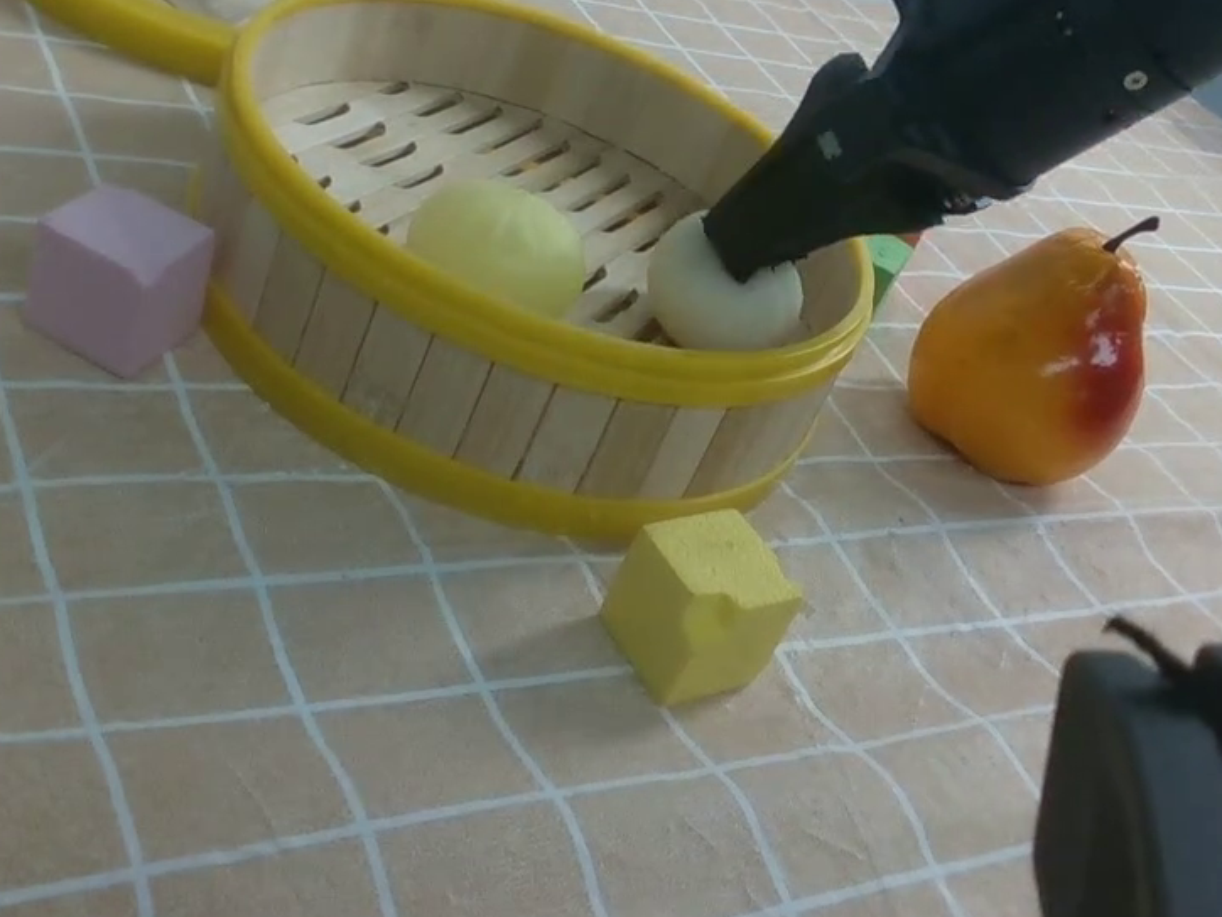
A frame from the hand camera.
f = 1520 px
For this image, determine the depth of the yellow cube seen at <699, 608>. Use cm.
39.0 centimeters

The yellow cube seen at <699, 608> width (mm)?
48 millimeters

